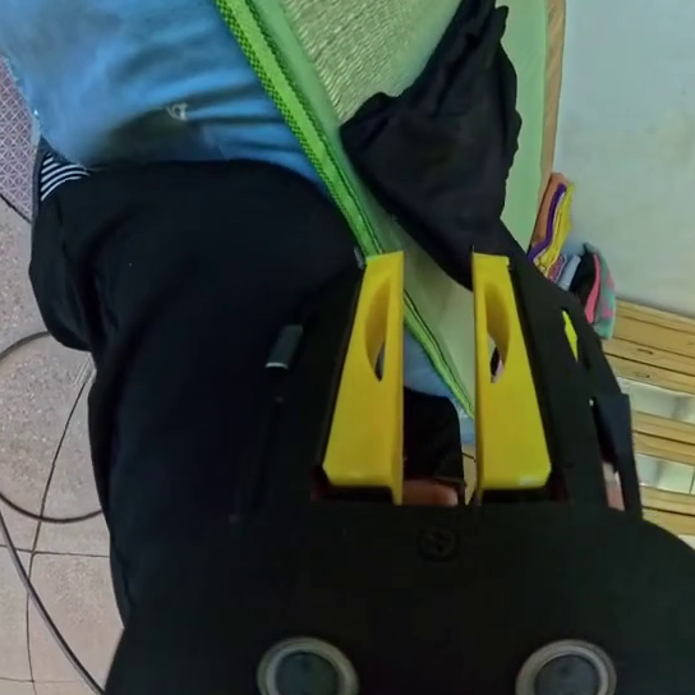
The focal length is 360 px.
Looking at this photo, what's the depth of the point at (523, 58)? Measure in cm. Roughly 60.6 centimetres
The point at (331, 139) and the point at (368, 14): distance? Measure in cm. Roughly 12.0 centimetres
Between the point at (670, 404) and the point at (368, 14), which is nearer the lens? The point at (368, 14)
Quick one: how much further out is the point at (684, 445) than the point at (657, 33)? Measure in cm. Roughly 124.3 centimetres
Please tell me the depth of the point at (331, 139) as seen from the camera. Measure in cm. Roughly 24.0 centimetres
